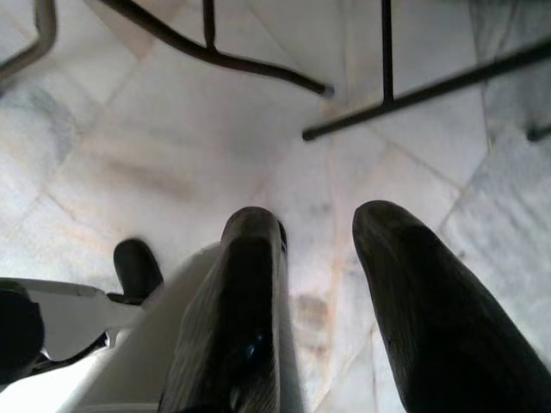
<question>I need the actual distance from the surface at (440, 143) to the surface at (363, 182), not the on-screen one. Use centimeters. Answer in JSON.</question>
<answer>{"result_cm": 16.1}</answer>
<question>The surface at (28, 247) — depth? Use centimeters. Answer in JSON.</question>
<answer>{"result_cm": 60.8}</answer>
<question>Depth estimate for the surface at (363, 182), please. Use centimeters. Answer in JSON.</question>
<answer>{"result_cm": 62.6}</answer>
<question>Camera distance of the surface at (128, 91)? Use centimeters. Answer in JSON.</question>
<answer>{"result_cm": 62.2}</answer>
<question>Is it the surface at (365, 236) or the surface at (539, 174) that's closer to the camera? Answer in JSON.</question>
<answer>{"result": "surface at (365, 236)"}</answer>
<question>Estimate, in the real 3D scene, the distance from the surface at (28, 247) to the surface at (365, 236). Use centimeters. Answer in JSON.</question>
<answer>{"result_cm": 69.2}</answer>
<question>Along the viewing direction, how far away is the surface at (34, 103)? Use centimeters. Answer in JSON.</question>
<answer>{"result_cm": 61.8}</answer>
